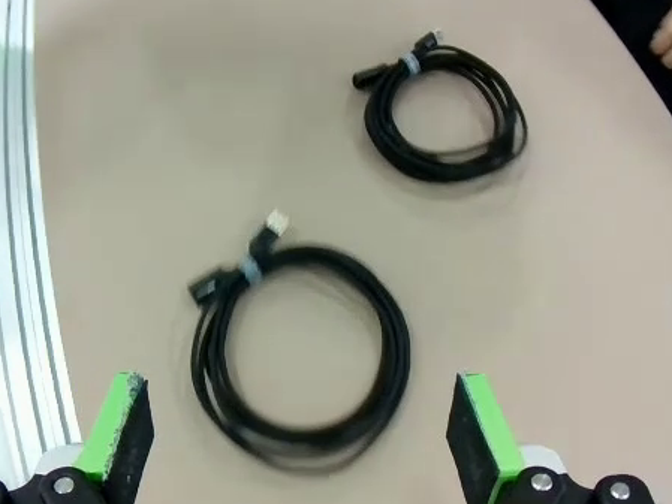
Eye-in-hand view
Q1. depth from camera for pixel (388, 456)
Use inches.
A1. 14.1 in

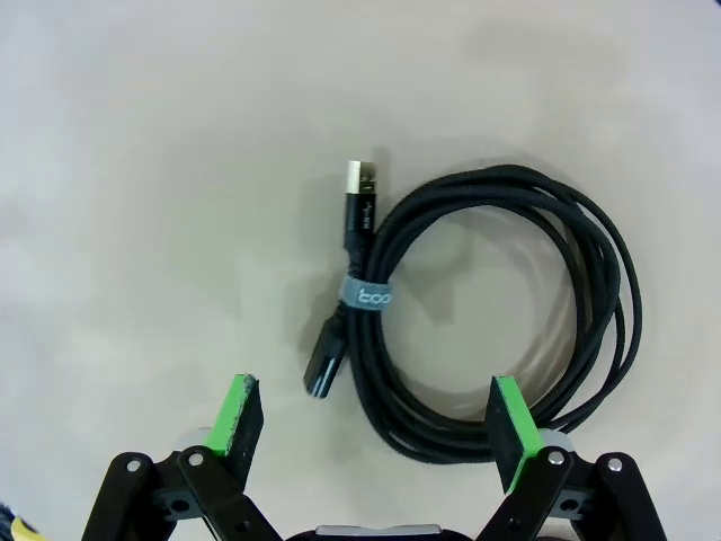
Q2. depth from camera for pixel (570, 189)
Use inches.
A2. 6.1 in

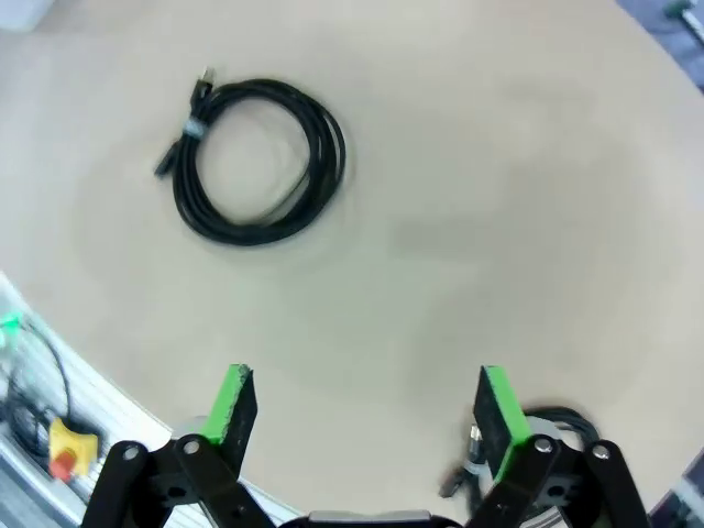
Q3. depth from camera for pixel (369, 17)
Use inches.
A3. 10.8 in

